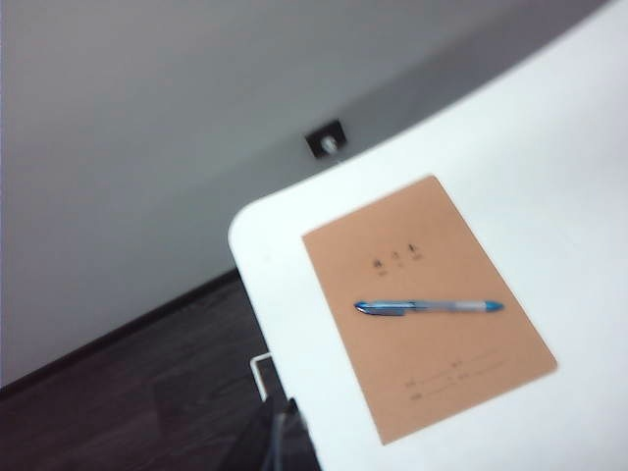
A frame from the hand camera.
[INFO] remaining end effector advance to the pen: 30.4 centimeters
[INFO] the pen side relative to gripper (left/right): right
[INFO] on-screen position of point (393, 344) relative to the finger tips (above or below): above
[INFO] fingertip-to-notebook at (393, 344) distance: 37.8 centimeters
